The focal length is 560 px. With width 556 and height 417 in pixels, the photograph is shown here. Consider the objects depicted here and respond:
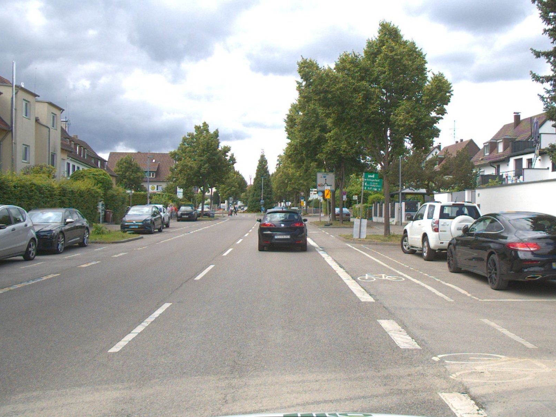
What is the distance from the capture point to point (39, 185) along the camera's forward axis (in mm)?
28410

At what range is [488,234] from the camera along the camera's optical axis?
36.5 ft

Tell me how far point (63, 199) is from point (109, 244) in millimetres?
9667

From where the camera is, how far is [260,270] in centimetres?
1359

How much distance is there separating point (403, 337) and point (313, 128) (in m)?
36.7

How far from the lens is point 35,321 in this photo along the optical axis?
7662 millimetres

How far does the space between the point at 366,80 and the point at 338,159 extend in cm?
1842

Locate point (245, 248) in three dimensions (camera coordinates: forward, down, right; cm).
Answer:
(2120, 143, -123)

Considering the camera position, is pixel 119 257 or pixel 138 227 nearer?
pixel 119 257

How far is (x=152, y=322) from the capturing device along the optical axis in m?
7.47

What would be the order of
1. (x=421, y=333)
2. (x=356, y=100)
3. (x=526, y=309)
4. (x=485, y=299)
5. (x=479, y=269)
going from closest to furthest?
(x=421, y=333), (x=526, y=309), (x=485, y=299), (x=479, y=269), (x=356, y=100)

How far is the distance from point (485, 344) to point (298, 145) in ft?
123

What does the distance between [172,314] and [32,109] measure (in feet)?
112

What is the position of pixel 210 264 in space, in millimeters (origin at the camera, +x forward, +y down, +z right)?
(15186, 1445, -1816)

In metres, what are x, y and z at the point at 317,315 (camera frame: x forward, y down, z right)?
(8.02, 1.46, 0.56)

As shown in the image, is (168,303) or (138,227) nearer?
(168,303)

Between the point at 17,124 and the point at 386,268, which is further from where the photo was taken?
the point at 17,124

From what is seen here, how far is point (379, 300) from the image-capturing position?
9267 millimetres

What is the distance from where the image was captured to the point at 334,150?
41.9m

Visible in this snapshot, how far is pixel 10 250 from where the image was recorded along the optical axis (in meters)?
15.6

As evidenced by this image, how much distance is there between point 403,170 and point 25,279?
3202cm

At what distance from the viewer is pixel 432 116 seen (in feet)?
76.7

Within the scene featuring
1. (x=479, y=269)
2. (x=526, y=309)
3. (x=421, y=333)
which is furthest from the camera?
(x=479, y=269)
